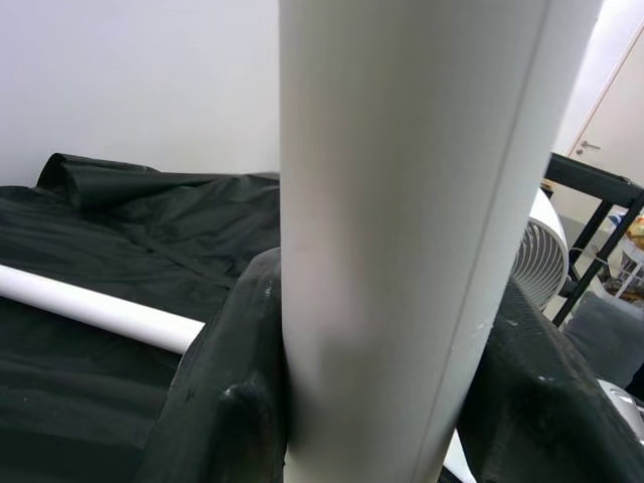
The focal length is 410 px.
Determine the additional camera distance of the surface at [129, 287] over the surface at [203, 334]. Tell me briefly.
Estimated 37.3 cm.

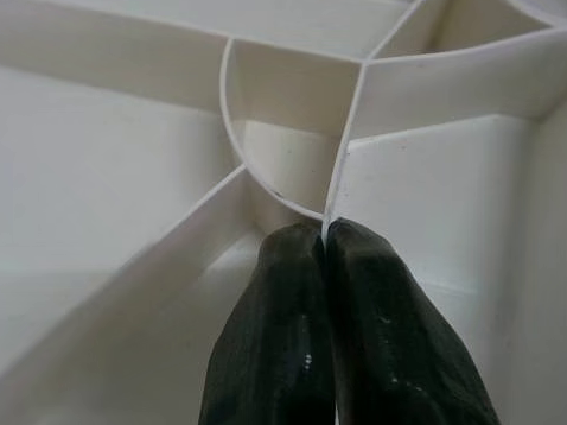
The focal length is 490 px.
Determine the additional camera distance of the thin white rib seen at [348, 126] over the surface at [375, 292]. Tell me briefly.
Estimated 5.2 cm.

